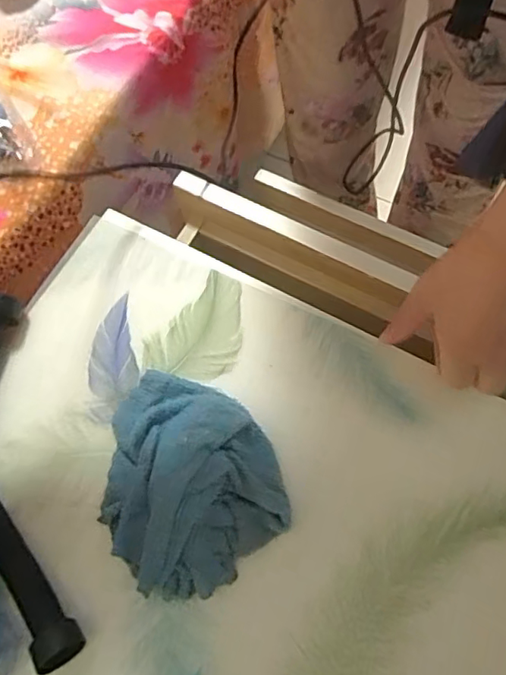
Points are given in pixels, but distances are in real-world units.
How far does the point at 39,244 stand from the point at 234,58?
14.38 inches

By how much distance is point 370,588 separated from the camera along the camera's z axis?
16.04 inches

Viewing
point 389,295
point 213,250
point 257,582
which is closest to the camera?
point 257,582

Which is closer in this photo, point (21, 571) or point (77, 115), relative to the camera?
point (21, 571)

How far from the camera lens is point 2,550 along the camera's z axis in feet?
1.380

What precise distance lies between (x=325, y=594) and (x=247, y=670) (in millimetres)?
73

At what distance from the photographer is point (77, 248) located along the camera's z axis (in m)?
0.516

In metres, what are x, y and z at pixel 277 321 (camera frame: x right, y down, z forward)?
(0.021, -0.014, 0.476)

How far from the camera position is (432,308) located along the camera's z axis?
0.394 meters

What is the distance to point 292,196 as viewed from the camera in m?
0.784

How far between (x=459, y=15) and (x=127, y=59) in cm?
32.6

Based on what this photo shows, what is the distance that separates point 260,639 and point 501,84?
0.565m

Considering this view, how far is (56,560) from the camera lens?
41.8cm

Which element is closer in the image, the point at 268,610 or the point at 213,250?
the point at 268,610

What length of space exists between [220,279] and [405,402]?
19.3cm

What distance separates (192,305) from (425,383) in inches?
8.28

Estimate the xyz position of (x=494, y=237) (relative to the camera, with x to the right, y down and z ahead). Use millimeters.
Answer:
(161, -67, 360)

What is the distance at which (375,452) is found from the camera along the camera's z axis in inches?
17.27

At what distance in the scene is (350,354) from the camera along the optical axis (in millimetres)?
465

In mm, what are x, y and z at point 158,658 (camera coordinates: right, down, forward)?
(-65, 223, 399)

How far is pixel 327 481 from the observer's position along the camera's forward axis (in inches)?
17.15

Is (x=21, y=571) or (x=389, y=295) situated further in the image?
(x=389, y=295)

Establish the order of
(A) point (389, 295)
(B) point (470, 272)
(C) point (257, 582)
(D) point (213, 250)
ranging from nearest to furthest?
(B) point (470, 272), (C) point (257, 582), (A) point (389, 295), (D) point (213, 250)
